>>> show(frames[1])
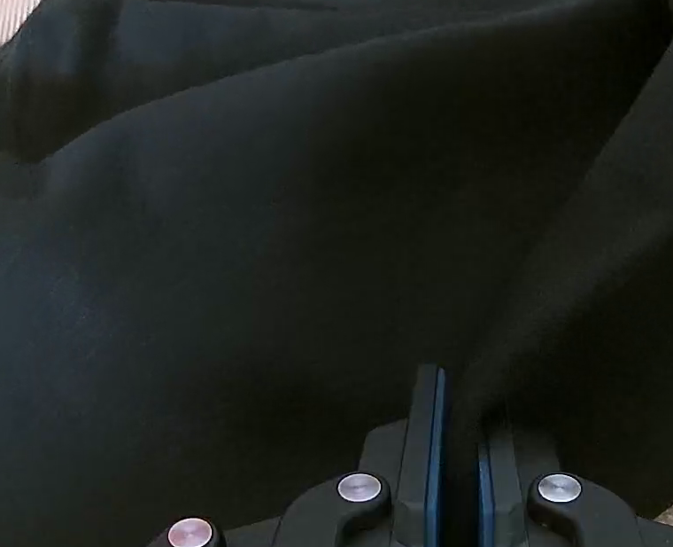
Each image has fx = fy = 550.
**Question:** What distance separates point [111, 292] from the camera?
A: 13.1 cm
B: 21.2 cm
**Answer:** A

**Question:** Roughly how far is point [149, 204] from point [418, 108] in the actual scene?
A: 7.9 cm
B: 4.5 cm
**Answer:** A

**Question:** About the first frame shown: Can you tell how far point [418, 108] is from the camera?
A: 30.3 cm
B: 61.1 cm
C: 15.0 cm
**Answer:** C

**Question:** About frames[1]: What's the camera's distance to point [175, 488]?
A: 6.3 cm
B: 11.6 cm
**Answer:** B

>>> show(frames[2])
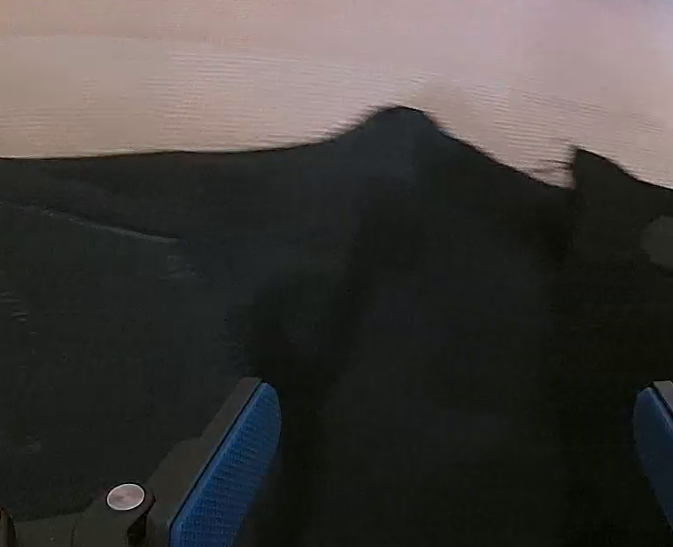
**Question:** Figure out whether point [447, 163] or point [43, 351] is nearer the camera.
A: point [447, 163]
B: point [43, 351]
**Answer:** B

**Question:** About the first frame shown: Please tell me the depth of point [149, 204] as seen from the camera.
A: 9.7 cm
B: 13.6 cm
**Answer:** B

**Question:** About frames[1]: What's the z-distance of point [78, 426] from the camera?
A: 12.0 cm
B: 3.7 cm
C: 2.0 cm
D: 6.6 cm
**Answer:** A

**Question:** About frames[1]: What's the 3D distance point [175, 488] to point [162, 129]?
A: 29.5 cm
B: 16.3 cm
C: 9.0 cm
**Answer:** C

